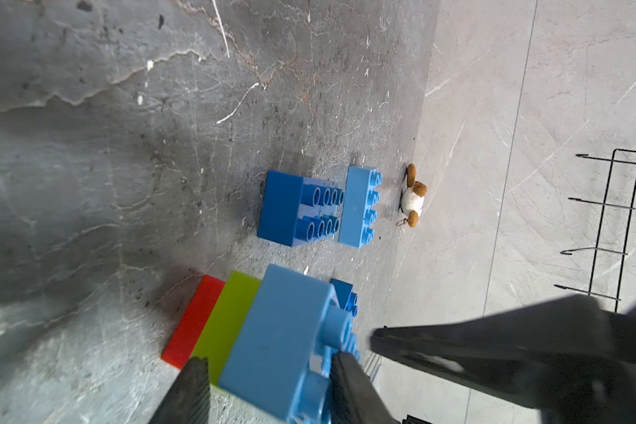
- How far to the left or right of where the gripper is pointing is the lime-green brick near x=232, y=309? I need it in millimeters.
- Left: 11 mm
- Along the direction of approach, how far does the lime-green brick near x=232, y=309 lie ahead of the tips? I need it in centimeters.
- About 2.3 cm
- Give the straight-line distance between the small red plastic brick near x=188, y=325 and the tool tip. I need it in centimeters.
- About 4.7 cm
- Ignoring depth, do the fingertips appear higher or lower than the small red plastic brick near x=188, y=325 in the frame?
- Lower
